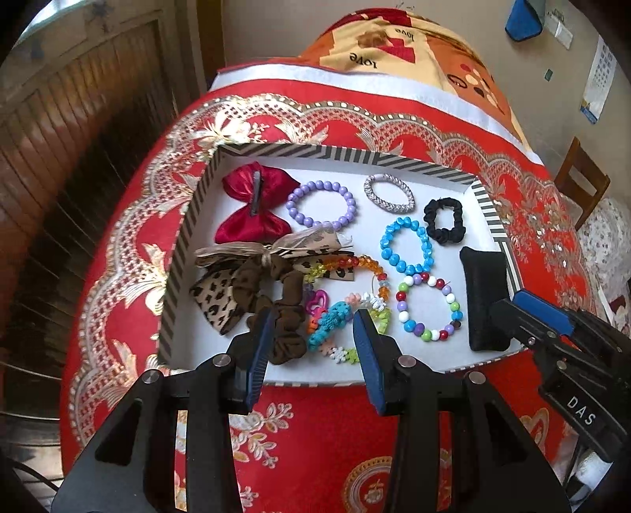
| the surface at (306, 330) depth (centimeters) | 18 |
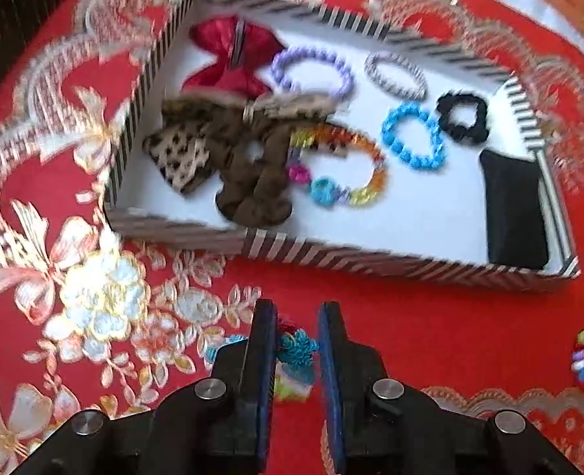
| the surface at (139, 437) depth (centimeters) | 7 |
